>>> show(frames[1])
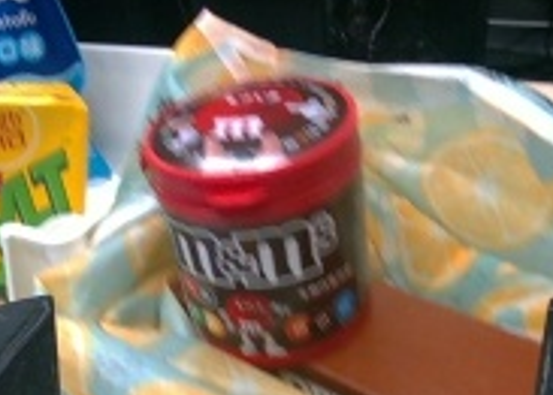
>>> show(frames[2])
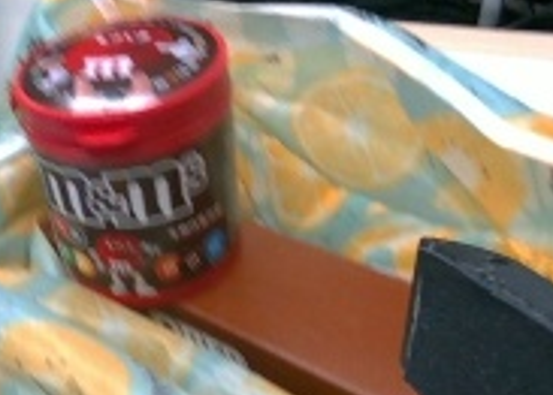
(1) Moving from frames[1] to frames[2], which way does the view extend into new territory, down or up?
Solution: Down.
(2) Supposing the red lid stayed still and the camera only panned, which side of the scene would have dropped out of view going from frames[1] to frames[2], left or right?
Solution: Left.
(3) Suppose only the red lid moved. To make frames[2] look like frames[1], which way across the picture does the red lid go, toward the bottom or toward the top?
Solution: Toward the bottom.
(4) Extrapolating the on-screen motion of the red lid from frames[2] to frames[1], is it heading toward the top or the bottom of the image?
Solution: The bottom.
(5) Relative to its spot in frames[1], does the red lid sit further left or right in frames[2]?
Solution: Left.
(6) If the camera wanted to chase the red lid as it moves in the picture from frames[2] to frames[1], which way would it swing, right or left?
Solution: Right.
